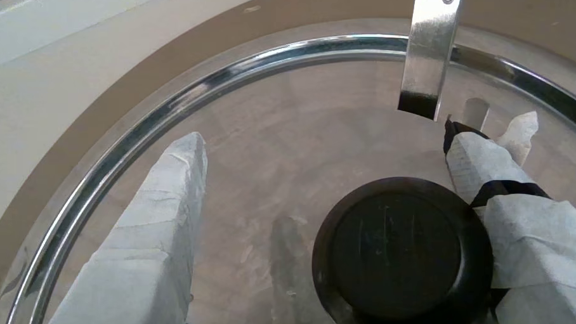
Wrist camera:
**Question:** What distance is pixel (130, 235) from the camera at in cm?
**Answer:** Around 8.5 cm.

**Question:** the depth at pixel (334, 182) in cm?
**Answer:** Around 15.8 cm.

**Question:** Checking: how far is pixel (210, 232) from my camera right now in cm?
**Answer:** Around 16.3 cm.

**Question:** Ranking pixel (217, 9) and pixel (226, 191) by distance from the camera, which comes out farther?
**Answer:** Pixel (217, 9).

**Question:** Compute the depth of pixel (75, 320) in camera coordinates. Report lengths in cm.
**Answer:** Around 6.7 cm.

